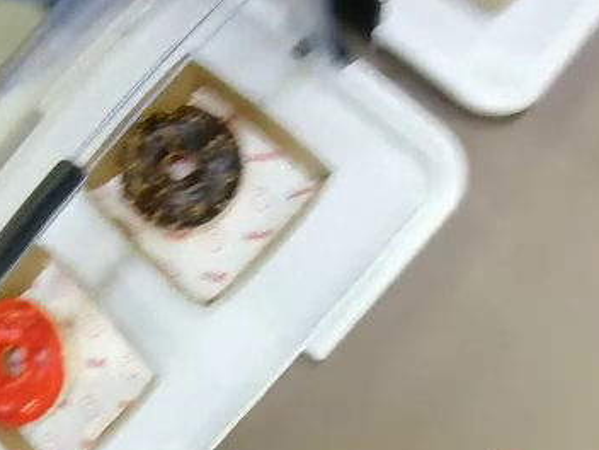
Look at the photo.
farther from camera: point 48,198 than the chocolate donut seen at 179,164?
No
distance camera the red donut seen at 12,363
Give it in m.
Maybe 0.416 m.
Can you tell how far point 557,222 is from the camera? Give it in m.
Estimated at 0.448 m.
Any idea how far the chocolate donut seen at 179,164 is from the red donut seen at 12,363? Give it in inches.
Somewhere around 7.6 in.
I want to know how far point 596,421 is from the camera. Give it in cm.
The camera is 41.8 cm from point 596,421.
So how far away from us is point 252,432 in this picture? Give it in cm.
It's 42.8 cm away.
